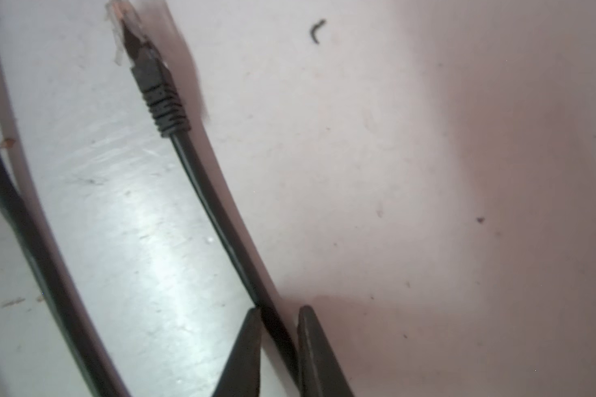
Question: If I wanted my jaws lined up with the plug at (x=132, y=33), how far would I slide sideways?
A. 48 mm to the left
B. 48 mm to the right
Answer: A

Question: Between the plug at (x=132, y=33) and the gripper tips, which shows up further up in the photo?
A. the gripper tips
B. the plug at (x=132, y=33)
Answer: B

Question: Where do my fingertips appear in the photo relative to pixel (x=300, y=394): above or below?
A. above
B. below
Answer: A

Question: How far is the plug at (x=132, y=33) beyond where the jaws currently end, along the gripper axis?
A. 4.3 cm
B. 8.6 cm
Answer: A

